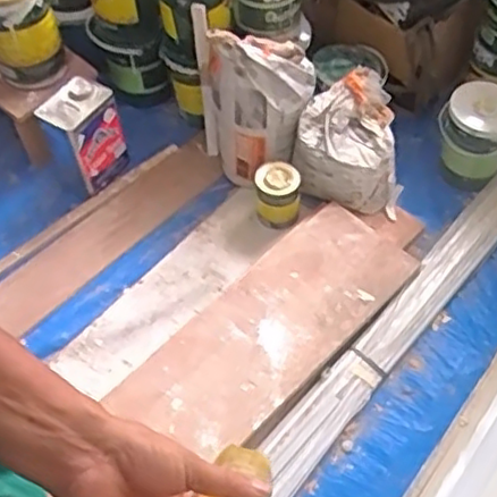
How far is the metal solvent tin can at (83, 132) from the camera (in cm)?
172.0
